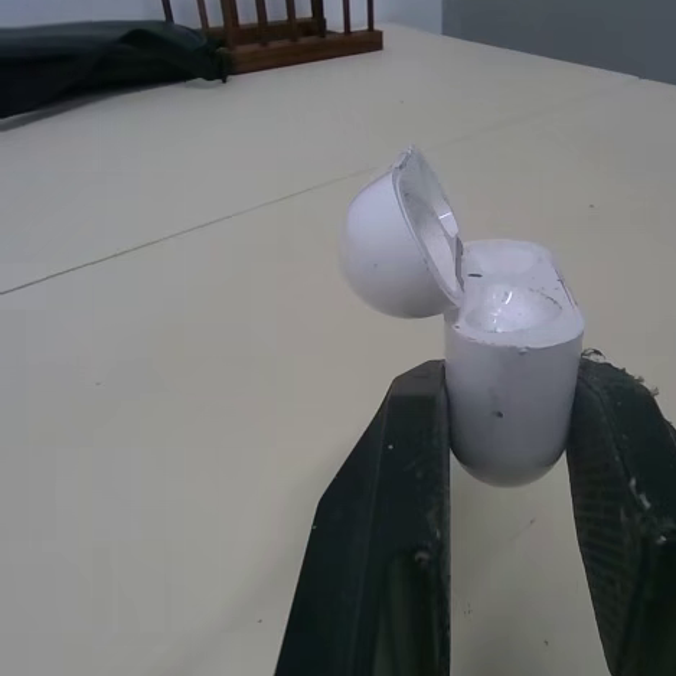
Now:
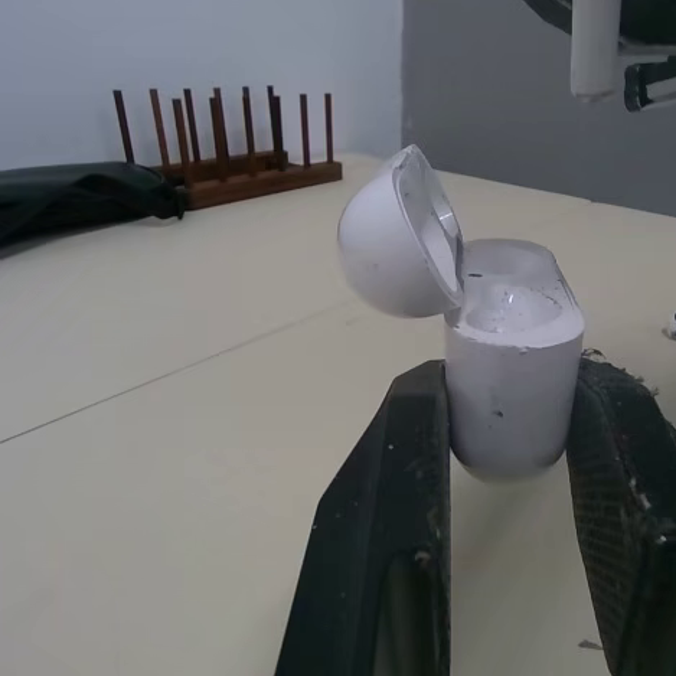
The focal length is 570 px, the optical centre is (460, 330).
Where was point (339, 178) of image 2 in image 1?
[380, 47]
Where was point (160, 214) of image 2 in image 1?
[206, 76]
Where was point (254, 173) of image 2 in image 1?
[295, 39]
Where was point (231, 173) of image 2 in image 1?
[272, 38]
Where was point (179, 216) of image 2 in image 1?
[223, 80]
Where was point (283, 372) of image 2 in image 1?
[334, 218]
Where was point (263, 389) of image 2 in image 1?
[316, 232]
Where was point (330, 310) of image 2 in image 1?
[377, 168]
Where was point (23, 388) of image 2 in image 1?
[98, 222]
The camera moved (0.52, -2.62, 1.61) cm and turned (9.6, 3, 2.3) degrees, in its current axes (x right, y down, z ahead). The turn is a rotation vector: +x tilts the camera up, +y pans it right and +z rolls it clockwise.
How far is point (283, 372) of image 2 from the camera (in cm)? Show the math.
Match in image 1: (334, 218)
Lens distortion: small
Corrected for the turn = (334, 218) rotated by (-9.6, -3, -2.3) degrees = (302, 320)
Parallax in y = 320 − 372 = -52 px
Pixels from centre = 320 − 330 = -10 px
Depth = (focal length × move down − pixels from centre × move ahead) ÷ parallax = (570 × (-2.62) − (-10) × 1.61) ÷ (-52) = (-1493.4 − (-16.1)) ÷ (-52) = -1477.3 ÷ (-52) = 28.4 cm
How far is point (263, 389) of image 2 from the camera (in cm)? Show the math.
Match in image 1: (316, 232)
Lens distortion: small
Corrected for the turn = (316, 232) rotated by (-9.6, -3, -2.3) degrees = (284, 334)
Parallax in y = 334 − 389 = -55 px
Pixels from centre = 334 − 330 = 4 px
Depth = (focal length × move down − pixels from centre × move ahead) ÷ parallax = (570 × (-2.62) − 4 × 1.61) ÷ (-55) = (-1493.4 − 6.44) ÷ (-55) = -1499.84 ÷ (-55) = 27.3 cm
